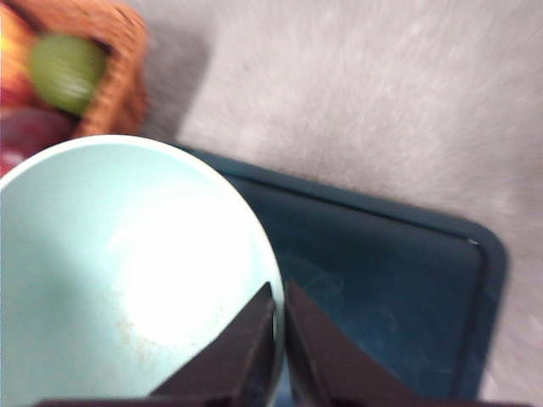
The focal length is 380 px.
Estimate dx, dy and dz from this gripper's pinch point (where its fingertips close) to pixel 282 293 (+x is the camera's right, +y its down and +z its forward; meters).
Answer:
(0.000, -0.004, -0.016)

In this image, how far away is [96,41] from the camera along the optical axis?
10.56 inches

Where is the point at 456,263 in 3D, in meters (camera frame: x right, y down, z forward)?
(0.108, 0.037, 0.232)

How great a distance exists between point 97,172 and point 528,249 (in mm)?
236

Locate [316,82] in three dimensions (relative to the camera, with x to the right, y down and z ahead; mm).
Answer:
(28, -90, 288)

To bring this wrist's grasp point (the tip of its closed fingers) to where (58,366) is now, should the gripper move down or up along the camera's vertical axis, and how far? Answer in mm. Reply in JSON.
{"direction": "down", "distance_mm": 35}

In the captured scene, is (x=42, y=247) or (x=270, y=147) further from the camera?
(x=270, y=147)

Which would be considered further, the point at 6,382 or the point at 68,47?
the point at 68,47

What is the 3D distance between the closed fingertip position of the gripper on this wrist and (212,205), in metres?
0.05

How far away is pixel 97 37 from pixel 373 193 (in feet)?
0.71

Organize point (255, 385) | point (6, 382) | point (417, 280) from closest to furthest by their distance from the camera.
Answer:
point (255, 385) < point (6, 382) < point (417, 280)

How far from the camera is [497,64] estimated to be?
264 millimetres

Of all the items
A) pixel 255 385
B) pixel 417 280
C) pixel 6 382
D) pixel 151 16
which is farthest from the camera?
pixel 151 16

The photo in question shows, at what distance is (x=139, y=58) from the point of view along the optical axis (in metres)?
0.25

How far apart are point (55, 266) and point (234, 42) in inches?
8.98

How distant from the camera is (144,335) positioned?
167 millimetres

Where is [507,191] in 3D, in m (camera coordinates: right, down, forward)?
(0.144, -0.007, 0.241)

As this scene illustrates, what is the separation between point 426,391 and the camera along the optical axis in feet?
0.72

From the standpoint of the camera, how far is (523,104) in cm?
25.3

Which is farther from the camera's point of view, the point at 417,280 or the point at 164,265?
the point at 417,280

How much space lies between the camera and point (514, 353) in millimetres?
217

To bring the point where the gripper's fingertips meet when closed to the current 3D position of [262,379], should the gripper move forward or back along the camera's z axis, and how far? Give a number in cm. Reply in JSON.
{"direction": "back", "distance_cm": 2.7}

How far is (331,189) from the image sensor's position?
0.26 meters

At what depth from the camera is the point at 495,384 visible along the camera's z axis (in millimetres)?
215

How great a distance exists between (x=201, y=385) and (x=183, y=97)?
0.896 ft

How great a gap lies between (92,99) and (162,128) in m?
0.06

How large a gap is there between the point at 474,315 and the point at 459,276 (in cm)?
2.3
